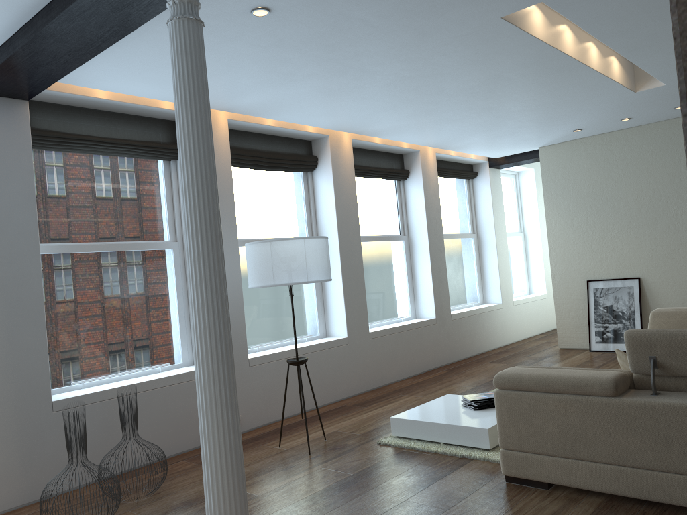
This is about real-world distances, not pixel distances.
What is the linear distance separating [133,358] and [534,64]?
13.9ft

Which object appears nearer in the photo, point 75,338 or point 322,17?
point 322,17

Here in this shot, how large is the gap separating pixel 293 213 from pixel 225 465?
4.49 metres

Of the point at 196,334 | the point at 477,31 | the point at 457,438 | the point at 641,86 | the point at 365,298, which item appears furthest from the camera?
the point at 365,298

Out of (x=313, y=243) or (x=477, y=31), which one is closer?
(x=477, y=31)

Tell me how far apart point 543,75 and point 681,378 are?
3.02 meters

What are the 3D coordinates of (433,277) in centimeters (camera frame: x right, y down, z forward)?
(123, 27, 819)

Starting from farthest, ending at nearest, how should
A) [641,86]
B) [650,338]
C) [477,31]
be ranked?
[641,86] > [477,31] > [650,338]

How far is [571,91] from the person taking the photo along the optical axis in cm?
590

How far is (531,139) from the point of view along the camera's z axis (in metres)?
8.19

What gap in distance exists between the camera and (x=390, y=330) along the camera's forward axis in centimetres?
738

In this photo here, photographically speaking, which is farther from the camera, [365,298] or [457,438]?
[365,298]

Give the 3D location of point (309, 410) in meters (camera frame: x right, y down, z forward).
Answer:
(-0.36, 1.61, 6.27)

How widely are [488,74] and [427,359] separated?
160 inches

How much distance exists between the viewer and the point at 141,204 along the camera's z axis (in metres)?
5.41

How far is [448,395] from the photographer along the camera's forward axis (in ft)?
18.2

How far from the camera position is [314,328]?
22.6 feet

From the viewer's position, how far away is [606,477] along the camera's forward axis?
3.34 metres

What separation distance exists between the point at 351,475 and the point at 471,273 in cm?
598

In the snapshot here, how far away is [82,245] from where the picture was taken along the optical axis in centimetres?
493

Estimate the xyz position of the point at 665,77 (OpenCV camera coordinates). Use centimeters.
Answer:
(308, -173, 570)

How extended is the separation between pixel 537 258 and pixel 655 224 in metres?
3.29

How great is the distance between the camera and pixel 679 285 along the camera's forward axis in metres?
7.66
